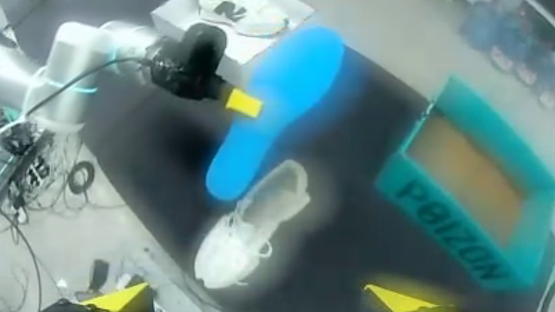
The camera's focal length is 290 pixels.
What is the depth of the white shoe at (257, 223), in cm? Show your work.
Real span: about 27.3 cm
Edge pixels: (203, 281), (306, 173)
Span in the image = sqrt((306 - 203)^2 + (281 - 173)^2) = 149 px
Depth = focal length * real span / span in the image = 290 * 27.3 / 149 = 53.1 cm
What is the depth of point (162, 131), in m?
0.672
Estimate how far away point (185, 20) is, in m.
0.792
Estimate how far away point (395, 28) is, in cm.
180.8
